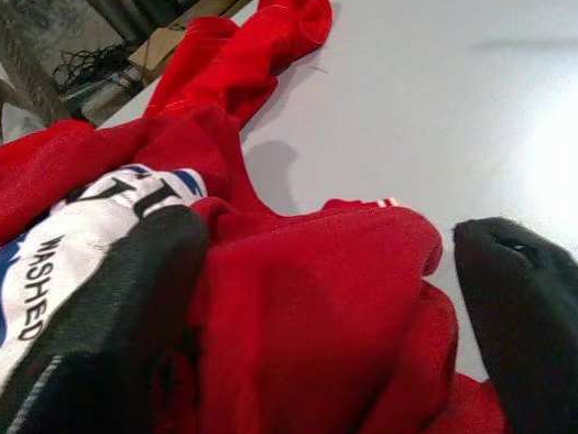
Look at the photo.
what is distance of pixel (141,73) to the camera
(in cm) 123.8
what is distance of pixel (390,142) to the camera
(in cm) 25.8
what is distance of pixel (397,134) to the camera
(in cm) 25.9
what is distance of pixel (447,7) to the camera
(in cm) 32.7
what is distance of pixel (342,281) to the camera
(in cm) 9.4
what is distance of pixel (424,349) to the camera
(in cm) 8.8
